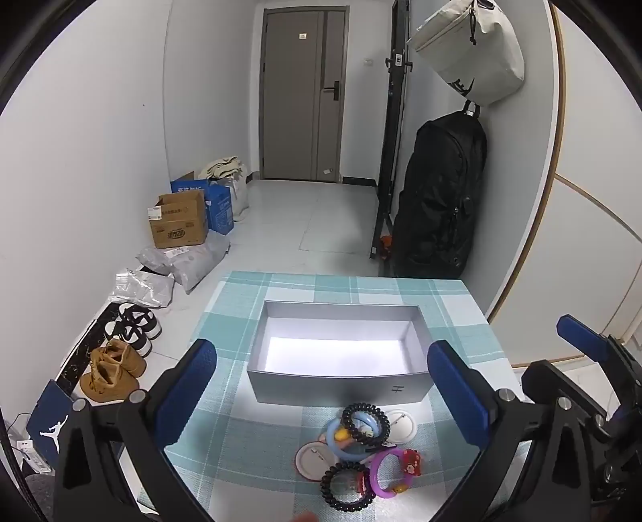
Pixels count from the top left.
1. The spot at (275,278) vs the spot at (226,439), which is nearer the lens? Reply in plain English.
The spot at (226,439), it seems.
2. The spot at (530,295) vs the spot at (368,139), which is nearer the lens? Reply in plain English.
The spot at (530,295), it seems.
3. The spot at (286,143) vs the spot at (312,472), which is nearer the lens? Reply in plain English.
The spot at (312,472), it seems.
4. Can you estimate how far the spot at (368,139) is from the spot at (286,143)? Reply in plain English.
Somewhere around 0.840 m.
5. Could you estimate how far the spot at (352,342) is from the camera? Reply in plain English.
0.305 m or so.
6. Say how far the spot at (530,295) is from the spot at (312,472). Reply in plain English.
Looks like 0.553 m.
